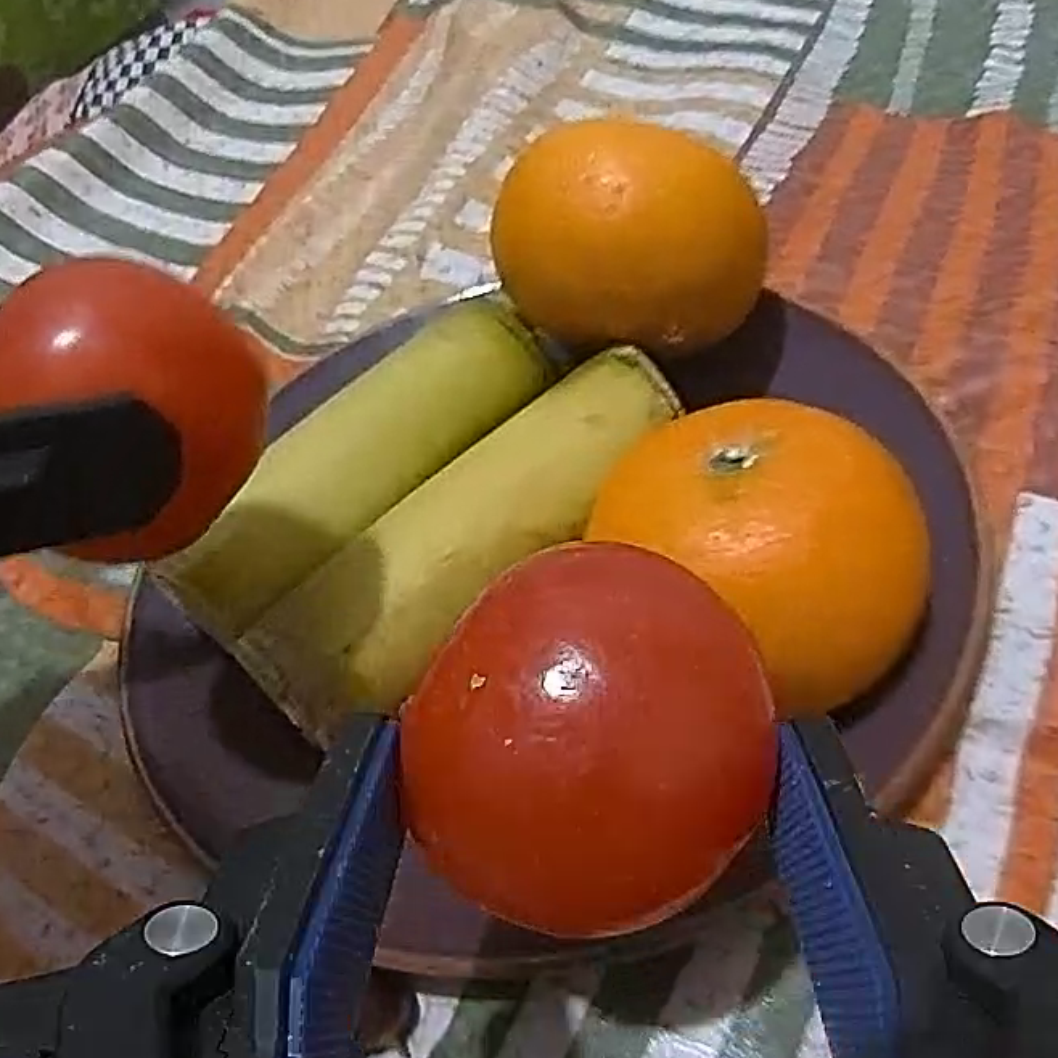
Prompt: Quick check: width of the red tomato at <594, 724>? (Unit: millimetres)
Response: 41

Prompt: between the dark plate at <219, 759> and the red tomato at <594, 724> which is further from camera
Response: dark plate

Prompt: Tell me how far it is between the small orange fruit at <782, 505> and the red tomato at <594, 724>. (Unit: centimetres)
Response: 8

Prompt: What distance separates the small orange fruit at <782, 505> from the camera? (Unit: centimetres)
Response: 17

